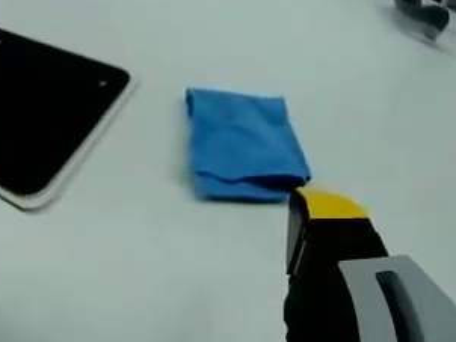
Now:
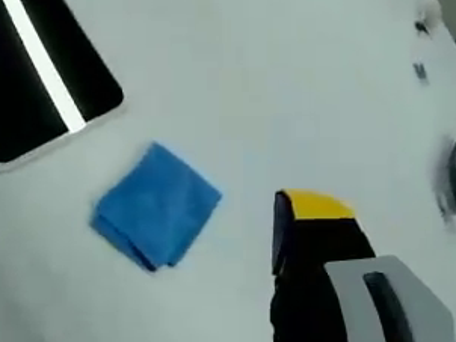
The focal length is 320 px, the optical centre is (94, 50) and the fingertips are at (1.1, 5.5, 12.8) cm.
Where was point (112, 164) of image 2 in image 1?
[167, 130]
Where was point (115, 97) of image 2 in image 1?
[121, 78]
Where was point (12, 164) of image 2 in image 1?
[51, 190]
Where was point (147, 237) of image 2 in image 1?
[262, 160]
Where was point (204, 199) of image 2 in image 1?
[272, 109]
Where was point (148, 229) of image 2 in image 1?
[255, 152]
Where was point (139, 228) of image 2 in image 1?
[247, 158]
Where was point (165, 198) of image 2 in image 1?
[241, 123]
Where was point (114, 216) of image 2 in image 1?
[210, 165]
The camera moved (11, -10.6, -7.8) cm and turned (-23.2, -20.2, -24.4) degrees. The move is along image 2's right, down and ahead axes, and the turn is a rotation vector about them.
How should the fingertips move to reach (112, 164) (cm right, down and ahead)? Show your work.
Match in image 1: (167, 130)
Lens distortion: small
Without the rotation = (167, 130) rotated by (23.2, 20.2, 24.4) degrees = (276, 54)
Parallax in x = 276 - 112 = 164 px
Pixels from centre = 276 - 94 = 182 px
Depth = (focal length * move right - pixels from centre * move ahead) / parallax = (320 * 11 - 182 * (-7.8)) / 164 = (3520 - (-1419.6)) / 164 = 4939.6 / 164 = 30.1 cm
Right of the camera ~ 1.8 cm
Down from the camera ~ 11.3 cm
Offset = (right, down, depth) - fingertips = (1.8, 11.3, 30.1) - (1.1, 5.5, 12.8) = (0.7, 5.8, 17.3) cm
Between the fingers? no
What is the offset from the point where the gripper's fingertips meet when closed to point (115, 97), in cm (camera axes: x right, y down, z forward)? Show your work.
Match in image 1: (121, 78)
Lens distortion: small
Without the rotation = (121, 78) rotated by (23.2, 20.2, 24.4) degrees = (258, -19)
Parallax in x = 258 - 115 = 143 px
Pixels from centre = 258 - 94 = 164 px
Depth = (focal length * move right - pixels from centre * move ahead) / parallax = (320 * 11 - 164 * (-7.8)) / 143 = (3520 - (-1279.2)) / 143 = 4799.2 / 143 = 33.6 cm
Right of the camera = (x - centre x) * depth / focal length = (115 - 94) * 33.6 / 320 = 2.2 cm
Down from the camera = (y - centre y) * depth / focal length = (97 - 50) * 33.6 / 320 = 4.9 cm
Offset = (right, down, depth) - fingertips = (2.2, 4.9, 33.6) - (1.1, 5.5, 12.8) = (1.1, -0.6, 20.8) cm
Between the fingers? no
